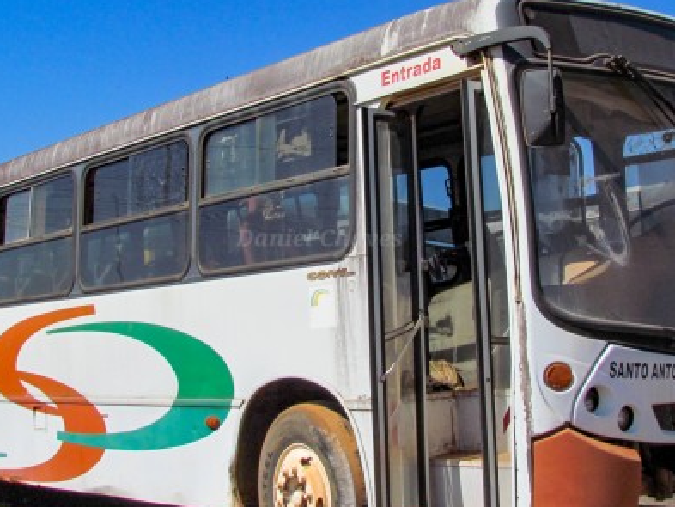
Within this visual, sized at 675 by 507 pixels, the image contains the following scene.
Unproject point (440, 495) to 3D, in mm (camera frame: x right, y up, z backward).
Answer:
(551, -1294, -5769)

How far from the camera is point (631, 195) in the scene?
209 inches

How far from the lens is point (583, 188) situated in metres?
5.24

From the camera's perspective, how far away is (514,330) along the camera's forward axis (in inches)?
197

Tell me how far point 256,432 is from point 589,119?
2924 mm

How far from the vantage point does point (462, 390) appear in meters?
6.08

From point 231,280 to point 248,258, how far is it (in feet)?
0.74

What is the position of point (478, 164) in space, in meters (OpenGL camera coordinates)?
(0.69, 0.44, -5.30)

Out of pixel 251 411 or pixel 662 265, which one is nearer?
pixel 662 265

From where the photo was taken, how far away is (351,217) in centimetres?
602

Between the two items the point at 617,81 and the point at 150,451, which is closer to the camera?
the point at 617,81

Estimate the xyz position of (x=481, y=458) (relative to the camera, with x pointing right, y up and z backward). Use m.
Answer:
(0.72, -1.02, -5.41)

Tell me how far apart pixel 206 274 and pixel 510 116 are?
8.77 feet

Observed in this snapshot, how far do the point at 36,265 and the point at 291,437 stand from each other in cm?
358

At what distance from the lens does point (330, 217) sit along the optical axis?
20.3 feet

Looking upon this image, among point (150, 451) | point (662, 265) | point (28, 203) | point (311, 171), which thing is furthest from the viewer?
point (28, 203)

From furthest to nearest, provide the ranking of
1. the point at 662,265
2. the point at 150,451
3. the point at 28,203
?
the point at 28,203 → the point at 150,451 → the point at 662,265

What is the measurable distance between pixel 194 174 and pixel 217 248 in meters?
0.59

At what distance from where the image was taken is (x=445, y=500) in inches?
225

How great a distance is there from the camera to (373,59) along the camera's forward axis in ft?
19.7

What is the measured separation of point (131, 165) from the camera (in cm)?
797

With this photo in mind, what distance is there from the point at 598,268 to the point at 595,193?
0.40 metres

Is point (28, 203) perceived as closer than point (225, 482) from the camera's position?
No
